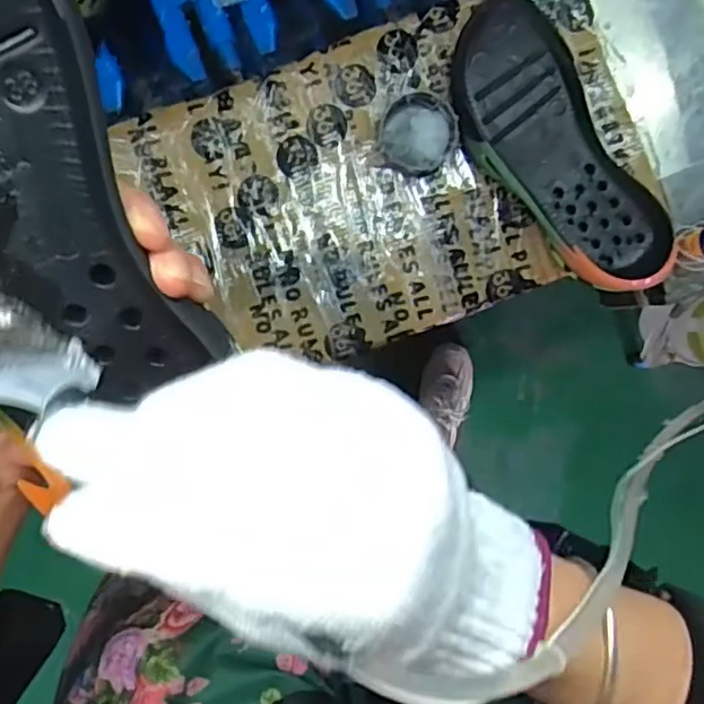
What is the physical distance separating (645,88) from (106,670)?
57.9 cm

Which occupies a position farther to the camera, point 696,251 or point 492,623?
point 696,251

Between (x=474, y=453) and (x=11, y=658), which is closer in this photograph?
(x=11, y=658)

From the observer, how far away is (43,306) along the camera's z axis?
22.5 cm

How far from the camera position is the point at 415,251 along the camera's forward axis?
22.06 inches

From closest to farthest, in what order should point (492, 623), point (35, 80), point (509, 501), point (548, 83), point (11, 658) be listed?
1. point (35, 80)
2. point (492, 623)
3. point (11, 658)
4. point (548, 83)
5. point (509, 501)

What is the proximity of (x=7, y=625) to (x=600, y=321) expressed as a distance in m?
1.15

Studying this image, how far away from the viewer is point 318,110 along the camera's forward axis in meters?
0.54

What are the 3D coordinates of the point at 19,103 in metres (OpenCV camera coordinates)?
(-0.098, -0.073, 0.196)

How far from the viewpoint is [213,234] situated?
55.1 cm

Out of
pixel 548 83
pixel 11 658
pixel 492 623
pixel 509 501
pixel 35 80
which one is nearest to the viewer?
pixel 35 80

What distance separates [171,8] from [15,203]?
0.44 m

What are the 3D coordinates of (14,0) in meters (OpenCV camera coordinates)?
(-0.092, -0.096, 0.180)

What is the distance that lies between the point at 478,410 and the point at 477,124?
85.7 cm

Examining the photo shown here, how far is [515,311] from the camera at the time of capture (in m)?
1.28

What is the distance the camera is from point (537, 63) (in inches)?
20.94

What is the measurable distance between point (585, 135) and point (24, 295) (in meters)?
0.46

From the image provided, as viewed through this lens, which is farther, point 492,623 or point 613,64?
point 613,64

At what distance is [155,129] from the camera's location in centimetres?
53.9

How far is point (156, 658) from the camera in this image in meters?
0.33

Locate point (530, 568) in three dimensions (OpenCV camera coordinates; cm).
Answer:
(6.2, 7.6, 23.8)

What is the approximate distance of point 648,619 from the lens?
26.8 centimetres

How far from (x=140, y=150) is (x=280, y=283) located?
0.15 m
